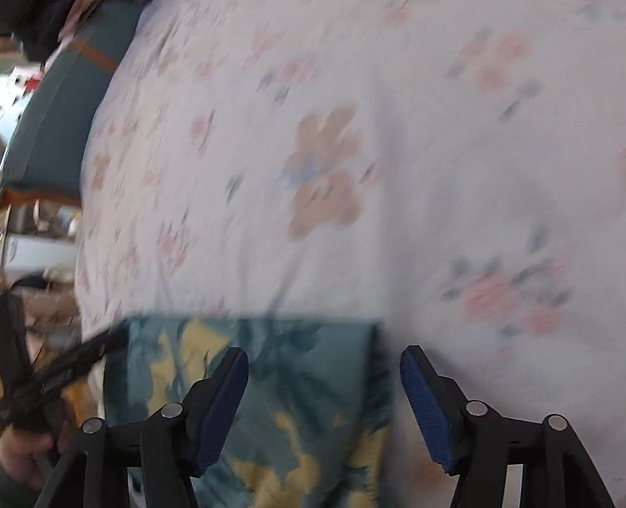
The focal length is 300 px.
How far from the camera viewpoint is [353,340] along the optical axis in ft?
0.41

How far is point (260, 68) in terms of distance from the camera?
0.20 metres

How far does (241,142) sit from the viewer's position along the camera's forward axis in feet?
0.65

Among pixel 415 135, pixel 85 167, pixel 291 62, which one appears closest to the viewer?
pixel 415 135

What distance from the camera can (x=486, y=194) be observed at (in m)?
0.10

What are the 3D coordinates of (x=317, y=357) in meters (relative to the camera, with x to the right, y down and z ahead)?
(0.002, 0.047, 0.127)

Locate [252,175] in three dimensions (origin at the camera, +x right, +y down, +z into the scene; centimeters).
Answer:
(-3.9, -5.1, 18.5)

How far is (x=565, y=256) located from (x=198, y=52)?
39.0 cm

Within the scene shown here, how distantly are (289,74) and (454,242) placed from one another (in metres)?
0.16

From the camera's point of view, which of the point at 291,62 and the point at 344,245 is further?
the point at 291,62

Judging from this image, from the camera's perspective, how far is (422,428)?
80mm

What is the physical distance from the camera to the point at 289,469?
0.371 feet

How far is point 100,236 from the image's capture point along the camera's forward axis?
35.5 cm

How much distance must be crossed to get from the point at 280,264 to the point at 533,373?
0.14 m

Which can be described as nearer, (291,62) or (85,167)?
(291,62)

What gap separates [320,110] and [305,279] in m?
0.10

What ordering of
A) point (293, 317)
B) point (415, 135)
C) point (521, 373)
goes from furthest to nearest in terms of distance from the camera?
point (293, 317)
point (415, 135)
point (521, 373)

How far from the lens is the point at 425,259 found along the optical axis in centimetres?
11.9

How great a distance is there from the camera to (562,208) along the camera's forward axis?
8.5cm

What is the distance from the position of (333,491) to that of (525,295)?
121 mm

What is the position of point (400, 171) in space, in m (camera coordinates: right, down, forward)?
(0.040, -0.039, 0.129)

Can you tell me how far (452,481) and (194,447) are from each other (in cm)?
11.3
